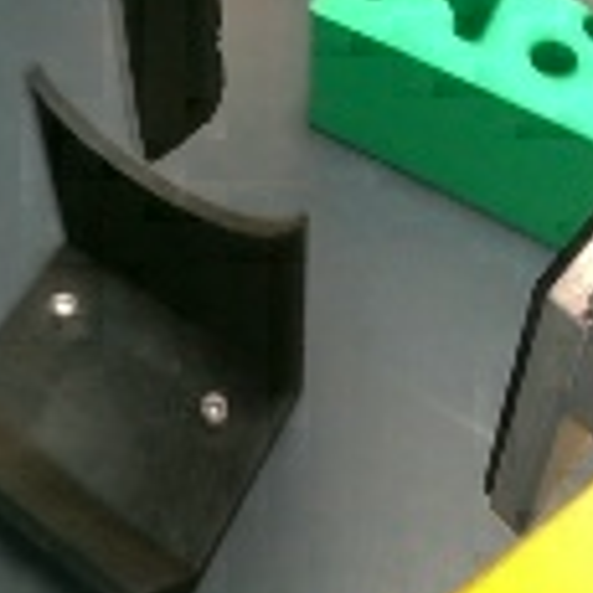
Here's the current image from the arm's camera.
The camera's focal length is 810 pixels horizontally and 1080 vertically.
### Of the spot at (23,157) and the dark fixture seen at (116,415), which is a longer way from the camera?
The spot at (23,157).

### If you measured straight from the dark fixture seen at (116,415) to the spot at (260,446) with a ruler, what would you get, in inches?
Approximately 2.3 inches.

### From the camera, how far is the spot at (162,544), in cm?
Approximately 28.7 centimetres.

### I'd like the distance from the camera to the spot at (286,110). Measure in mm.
Approximately 417 millimetres.

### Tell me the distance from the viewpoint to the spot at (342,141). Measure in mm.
Approximately 405 millimetres.

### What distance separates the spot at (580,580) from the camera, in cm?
Approximately 23.6 centimetres.

